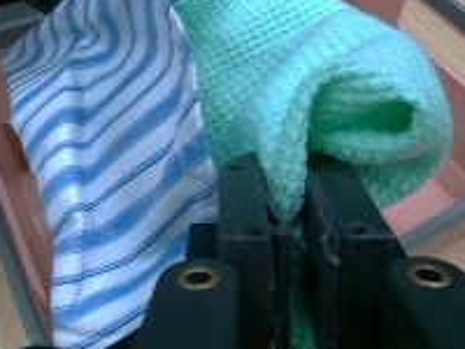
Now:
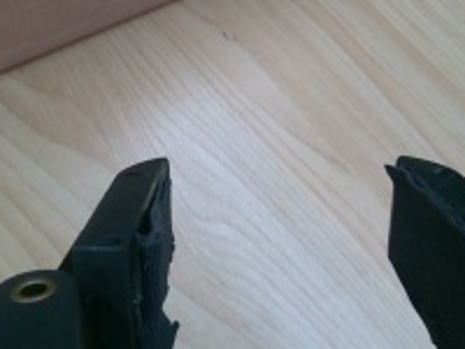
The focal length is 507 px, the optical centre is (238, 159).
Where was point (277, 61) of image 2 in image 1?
out of view
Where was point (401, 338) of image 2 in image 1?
out of view
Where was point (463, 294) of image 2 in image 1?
on the gripper
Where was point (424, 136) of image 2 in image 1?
out of view
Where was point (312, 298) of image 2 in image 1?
out of view
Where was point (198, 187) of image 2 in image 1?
out of view
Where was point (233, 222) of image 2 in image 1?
out of view
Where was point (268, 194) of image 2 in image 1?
out of view
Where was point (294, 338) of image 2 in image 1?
out of view
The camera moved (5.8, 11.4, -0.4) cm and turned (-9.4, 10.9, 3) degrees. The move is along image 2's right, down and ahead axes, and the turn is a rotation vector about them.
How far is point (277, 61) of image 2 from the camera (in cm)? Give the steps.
Same point in image 1: out of view, so can't triangulate
Depth ≈ 29.1 cm
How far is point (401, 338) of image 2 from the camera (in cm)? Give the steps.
Same point in image 1: out of view, so can't triangulate
Depth ≈ 22.6 cm
